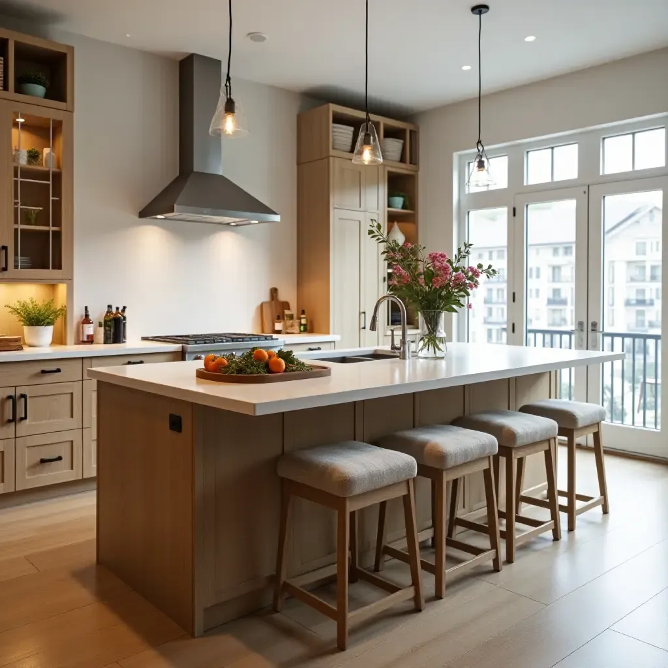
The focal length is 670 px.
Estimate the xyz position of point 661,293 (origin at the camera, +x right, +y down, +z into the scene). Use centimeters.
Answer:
(242, -30, 495)

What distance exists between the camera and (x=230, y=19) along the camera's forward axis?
3783mm

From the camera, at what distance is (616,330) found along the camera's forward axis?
17.1ft

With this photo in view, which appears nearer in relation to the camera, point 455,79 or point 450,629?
point 450,629

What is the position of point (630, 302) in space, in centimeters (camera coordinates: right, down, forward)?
(228, -24, 513)

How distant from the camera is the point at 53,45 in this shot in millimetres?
4223

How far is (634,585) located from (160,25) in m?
4.26

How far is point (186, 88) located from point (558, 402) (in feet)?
11.6

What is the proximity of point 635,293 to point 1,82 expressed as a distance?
4.61m

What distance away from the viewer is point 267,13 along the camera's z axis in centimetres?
423

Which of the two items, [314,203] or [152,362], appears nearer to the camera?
[152,362]

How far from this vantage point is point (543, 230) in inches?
223

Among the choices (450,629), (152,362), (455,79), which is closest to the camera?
(450,629)

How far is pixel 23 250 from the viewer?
171 inches

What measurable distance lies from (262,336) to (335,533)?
2.35 m

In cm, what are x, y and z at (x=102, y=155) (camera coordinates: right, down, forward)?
(-166, -128, 479)

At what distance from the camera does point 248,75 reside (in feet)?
17.9

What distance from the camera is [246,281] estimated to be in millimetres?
5691

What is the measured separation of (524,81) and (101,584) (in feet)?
16.0

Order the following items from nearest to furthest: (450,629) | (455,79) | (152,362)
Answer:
1. (450,629)
2. (152,362)
3. (455,79)

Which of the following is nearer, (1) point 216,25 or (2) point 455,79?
(1) point 216,25

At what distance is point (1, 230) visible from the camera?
4.09 metres

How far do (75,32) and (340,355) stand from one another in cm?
289
